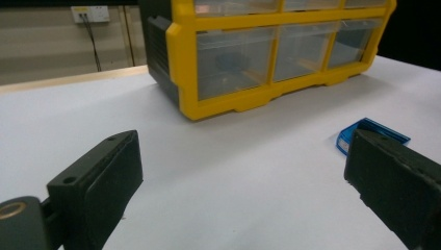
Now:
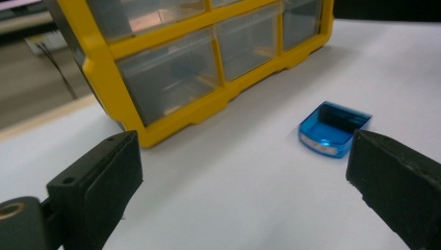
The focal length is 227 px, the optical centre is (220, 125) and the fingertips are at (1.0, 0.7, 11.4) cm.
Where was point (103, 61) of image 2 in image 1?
[188, 30]
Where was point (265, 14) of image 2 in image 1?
[324, 28]
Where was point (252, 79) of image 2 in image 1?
[294, 85]
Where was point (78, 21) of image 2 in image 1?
out of view
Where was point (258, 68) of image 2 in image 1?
[302, 77]
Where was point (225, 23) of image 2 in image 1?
[289, 26]
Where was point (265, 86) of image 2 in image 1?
[304, 96]
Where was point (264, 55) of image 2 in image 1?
[307, 68]
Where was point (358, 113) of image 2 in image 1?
[397, 133]
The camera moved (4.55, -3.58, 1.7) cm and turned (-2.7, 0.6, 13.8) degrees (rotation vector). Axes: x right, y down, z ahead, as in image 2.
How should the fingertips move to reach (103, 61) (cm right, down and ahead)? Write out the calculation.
Same point in image 1: (188, 30)
Lens distortion: small
Corrected for the turn = (188, 30) rotated by (2.7, -0.6, -13.8) degrees = (161, 28)
Parallax in x = 161 - 103 = 58 px
Pixels from centre = 161 - 220 = -59 px
Depth = (focal length * move right - pixels from centre * move ahead) / parallax = (227 * 4.55 - (-59) * 1.7) / 58 = (1032.85 - (-100.3)) / 58 = 1133.15 / 58 = 19.5 cm
Right of the camera = (x - centre x) * depth / focal length = (103 - 220) * 19.5 / 227 = -10.1 cm
Down from the camera = (y - centre y) * depth / focal length = (61 - 125) * 19.5 / 227 = -5.5 cm
Offset = (right, down, depth) - fingertips = (-10.1, -5.5, 19.5) - (1.0, 0.7, 11.4) = (-11.1, -6.2, 8.1) cm
Between the fingers? no
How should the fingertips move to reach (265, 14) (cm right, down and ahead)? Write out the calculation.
Same point in image 1: (324, 28)
Lens distortion: small
Corrected for the turn = (324, 28) rotated by (2.7, -0.6, -13.8) degrees = (296, -7)
Parallax in x = 296 - 265 = 31 px
Pixels from centre = 296 - 220 = 76 px
Depth = (focal length * move right - pixels from centre * move ahead) / parallax = (227 * 4.55 - 76 * 1.7) / 31 = (1032.85 - 129.2) / 31 = 903.65 / 31 = 29.1 cm
Right of the camera ≈ 5.8 cm
Down from the camera ≈ -14.4 cm
Offset = (right, down, depth) - fingertips = (5.8, -14.4, 29.1) - (1.0, 0.7, 11.4) = (4.8, -15.1, 17.7) cm
Between the fingers? no
